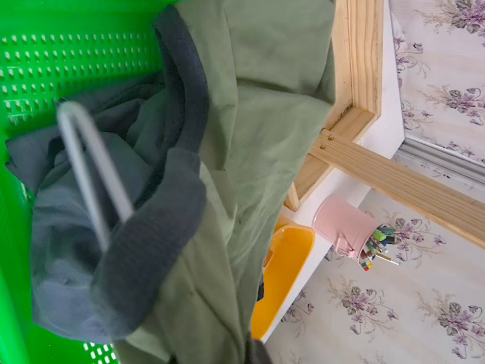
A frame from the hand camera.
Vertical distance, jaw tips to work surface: 26 cm
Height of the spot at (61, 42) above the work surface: 0 cm
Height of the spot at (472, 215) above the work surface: 25 cm
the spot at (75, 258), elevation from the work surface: 10 cm
